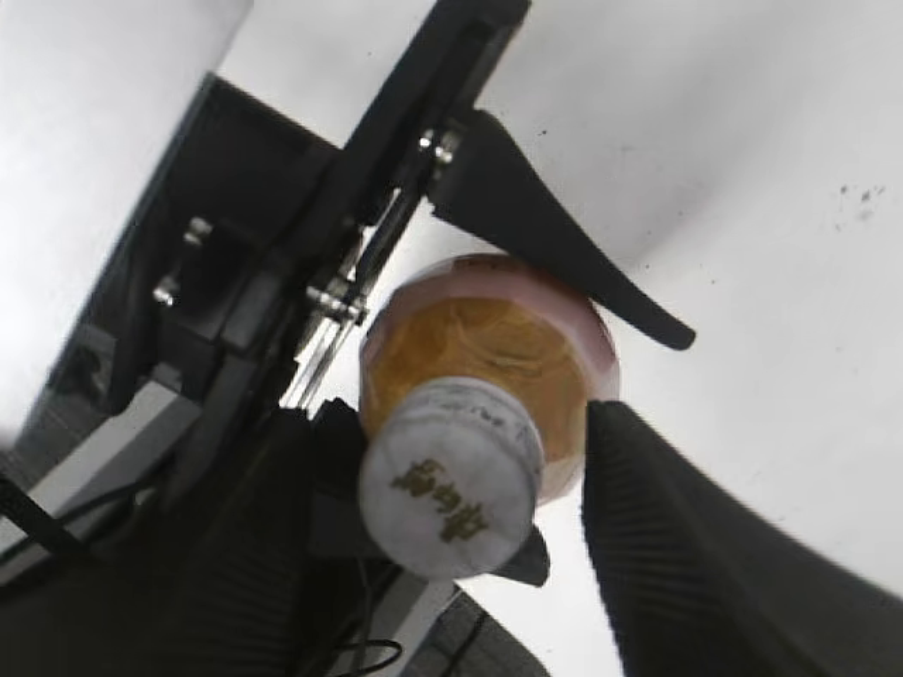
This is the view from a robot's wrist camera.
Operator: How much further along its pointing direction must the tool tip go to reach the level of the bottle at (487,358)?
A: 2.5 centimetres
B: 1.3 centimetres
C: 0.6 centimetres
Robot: A
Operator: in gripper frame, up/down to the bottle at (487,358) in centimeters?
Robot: up: 0.6 centimetres
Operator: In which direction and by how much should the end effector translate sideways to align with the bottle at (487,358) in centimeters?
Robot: right: 0.9 centimetres
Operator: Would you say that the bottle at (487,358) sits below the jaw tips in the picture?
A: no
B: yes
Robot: A
